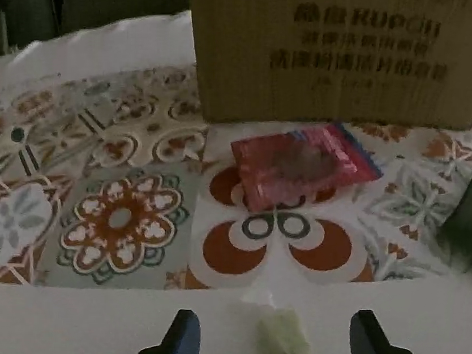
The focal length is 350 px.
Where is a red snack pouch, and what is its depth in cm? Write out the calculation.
Pixel: (301, 167)
Endpoints: (239, 177), (369, 154)
Apparent span = √((369 - 239)² + (177 - 154)²) = 132 px
Real span ≈ 7.9 cm
Depth = focal length · real span / apparent span = 350 · 7.9 / 132 = 20.9 cm
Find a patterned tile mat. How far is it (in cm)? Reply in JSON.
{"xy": [12, 206], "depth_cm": 19.7}
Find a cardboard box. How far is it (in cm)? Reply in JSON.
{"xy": [346, 31], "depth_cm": 19.9}
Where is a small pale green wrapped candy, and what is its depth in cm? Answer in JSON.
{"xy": [281, 342], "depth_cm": 13.6}
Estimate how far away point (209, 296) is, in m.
0.156
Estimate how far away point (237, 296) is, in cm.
15.6
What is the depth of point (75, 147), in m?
0.241
